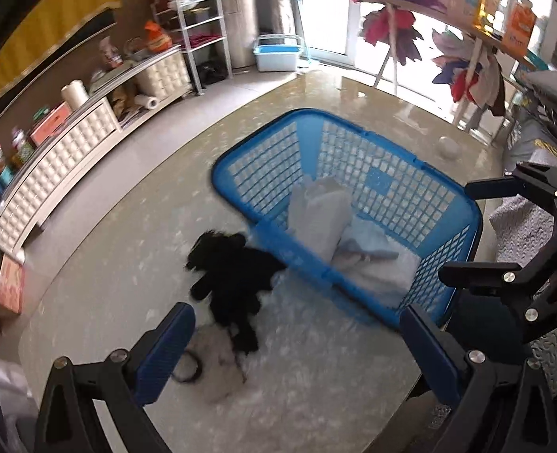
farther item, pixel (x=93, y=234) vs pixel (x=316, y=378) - pixel (x=93, y=234)
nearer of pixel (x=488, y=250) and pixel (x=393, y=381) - pixel (x=393, y=381)
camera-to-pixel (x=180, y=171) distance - 450 mm
